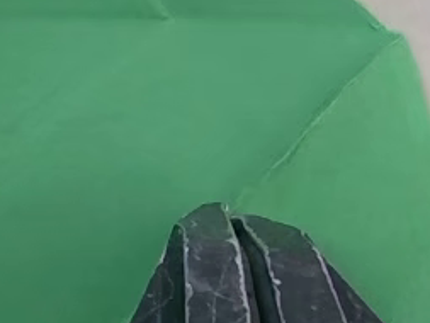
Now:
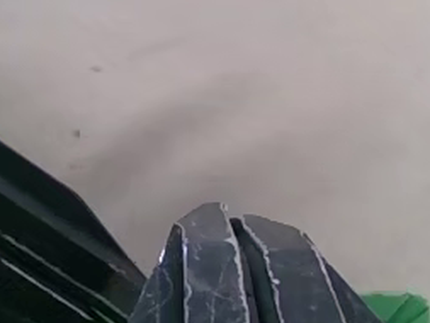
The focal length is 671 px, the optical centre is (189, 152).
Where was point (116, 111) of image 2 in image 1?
out of view
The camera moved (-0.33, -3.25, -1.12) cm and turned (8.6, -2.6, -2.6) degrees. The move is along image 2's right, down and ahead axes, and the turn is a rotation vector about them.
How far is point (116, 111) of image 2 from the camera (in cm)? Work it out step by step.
Same point in image 1: out of view, so can't triangulate
Depth ≈ 19.0 cm
